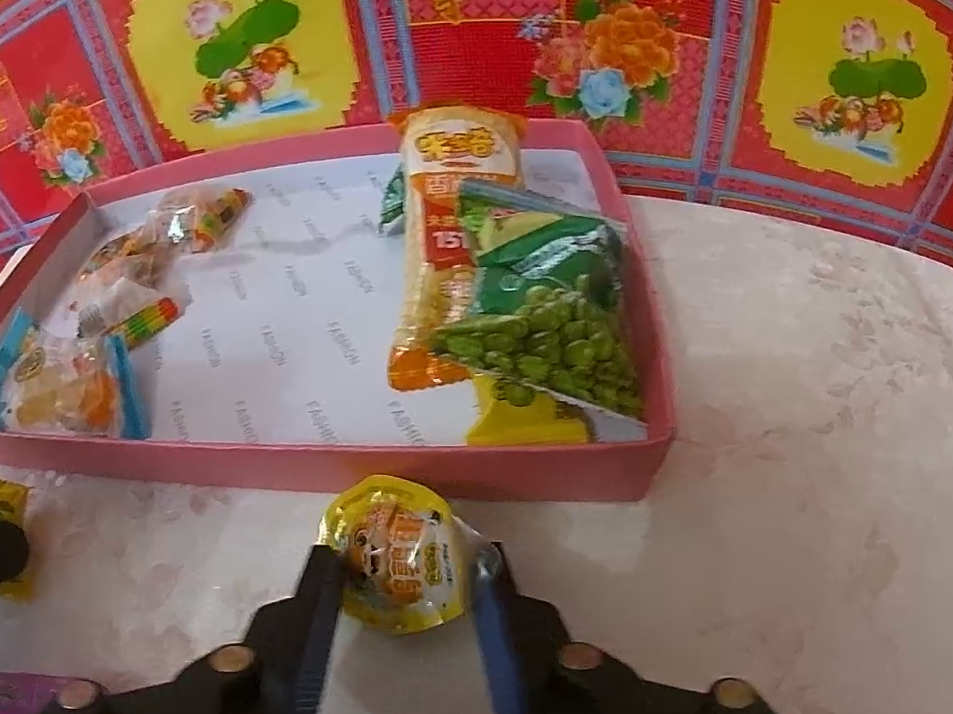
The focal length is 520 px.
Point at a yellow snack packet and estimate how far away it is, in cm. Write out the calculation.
Pixel: (395, 535)
Opposite edges: (369, 477), (423, 629)
Size in pixels = √((423 - 369)² + (629 - 477)²) = 161 px
Physical size ≈ 3.7 cm
Distance from the camera = focal length × physical size / size in pixels = 520 × 3.7 / 161 = 12.0 cm
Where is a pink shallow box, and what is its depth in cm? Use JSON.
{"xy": [612, 470], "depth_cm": 11.7}
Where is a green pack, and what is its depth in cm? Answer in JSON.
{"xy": [541, 324], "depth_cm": 11.2}
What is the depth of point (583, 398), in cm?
12.0
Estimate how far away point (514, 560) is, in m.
0.128
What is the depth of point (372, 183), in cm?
23.4
